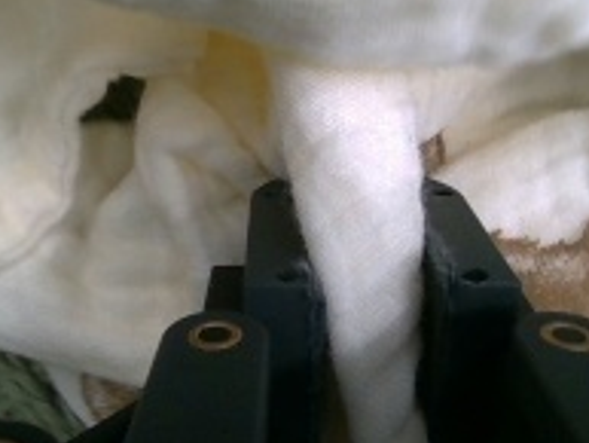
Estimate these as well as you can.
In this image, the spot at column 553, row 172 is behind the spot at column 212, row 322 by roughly 34 mm.
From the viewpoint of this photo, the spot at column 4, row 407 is 121 mm away.
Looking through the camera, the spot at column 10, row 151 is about 101 mm away.
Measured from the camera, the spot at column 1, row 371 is 119 mm away.
